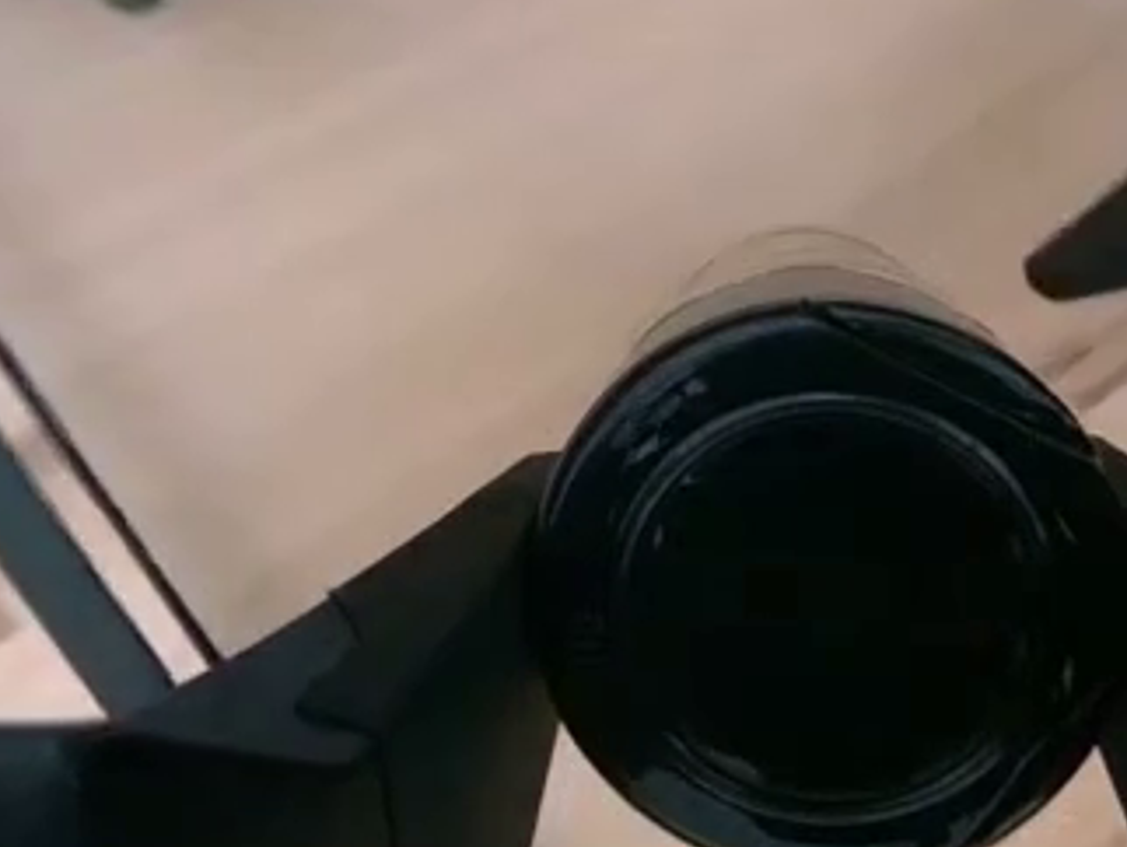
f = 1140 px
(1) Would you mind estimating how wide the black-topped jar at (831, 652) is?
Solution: 43 millimetres or so.
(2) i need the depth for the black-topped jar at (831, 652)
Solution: Roughly 80 millimetres.
